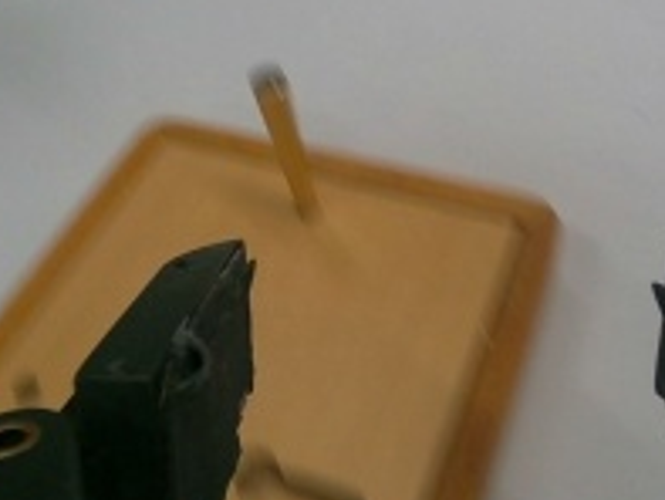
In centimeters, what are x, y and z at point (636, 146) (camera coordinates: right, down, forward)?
(9.1, -3.1, 21.2)

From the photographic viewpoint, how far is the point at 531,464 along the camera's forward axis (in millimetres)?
161

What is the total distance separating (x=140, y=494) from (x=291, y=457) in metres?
0.104

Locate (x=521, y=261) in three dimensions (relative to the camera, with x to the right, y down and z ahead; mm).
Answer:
(51, 3, 193)

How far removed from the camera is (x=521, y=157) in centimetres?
21.6

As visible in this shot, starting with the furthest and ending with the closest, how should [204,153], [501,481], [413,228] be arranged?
[204,153] → [413,228] → [501,481]

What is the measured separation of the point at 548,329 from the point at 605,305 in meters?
0.016

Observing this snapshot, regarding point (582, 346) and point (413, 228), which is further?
point (413, 228)

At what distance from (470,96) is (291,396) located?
0.377 ft

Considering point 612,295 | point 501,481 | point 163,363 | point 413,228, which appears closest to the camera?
point 163,363

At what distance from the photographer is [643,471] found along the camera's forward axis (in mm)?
156

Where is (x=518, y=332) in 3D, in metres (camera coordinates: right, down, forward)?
(0.047, 0.021, 0.181)

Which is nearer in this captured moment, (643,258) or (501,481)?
(501,481)

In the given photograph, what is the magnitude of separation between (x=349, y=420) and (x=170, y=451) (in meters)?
0.108

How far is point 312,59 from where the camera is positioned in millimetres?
257

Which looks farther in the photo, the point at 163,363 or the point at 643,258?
the point at 643,258

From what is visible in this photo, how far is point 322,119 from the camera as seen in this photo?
238 millimetres

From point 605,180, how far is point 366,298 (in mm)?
78

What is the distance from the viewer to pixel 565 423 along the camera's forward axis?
165 mm

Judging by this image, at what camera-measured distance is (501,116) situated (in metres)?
0.227

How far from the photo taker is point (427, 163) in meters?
0.220

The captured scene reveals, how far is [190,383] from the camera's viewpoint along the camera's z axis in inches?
2.97
